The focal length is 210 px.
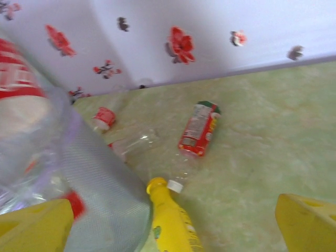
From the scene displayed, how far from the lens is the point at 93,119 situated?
636 millimetres

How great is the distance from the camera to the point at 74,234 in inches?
10.07

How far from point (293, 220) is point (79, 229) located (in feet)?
0.856

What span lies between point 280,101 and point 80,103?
75.3cm

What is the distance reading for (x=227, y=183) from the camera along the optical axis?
40.0 cm

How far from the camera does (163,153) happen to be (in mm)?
512

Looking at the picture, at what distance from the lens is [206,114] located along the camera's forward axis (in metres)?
0.447

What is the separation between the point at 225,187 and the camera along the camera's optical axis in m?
0.397

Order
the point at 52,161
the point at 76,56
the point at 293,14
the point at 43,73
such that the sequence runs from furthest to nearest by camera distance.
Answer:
1. the point at 43,73
2. the point at 76,56
3. the point at 293,14
4. the point at 52,161

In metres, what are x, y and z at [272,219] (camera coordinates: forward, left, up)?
(0.331, -0.168, -0.153)

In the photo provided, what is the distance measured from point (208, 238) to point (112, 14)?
1.933ft

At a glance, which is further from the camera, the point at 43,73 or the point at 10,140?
the point at 43,73

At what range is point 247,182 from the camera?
0.385m

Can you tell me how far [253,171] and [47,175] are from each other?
34.4cm

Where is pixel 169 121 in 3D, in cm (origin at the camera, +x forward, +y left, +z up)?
(57.6, -0.1, 1.5)

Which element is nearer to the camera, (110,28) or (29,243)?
(29,243)

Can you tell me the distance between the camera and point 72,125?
0.247m

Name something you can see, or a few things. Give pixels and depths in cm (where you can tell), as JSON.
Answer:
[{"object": "clear red-tipped bottle", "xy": [134, 142]}, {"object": "red-labelled bottle", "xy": [199, 130], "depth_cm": 43.4}]
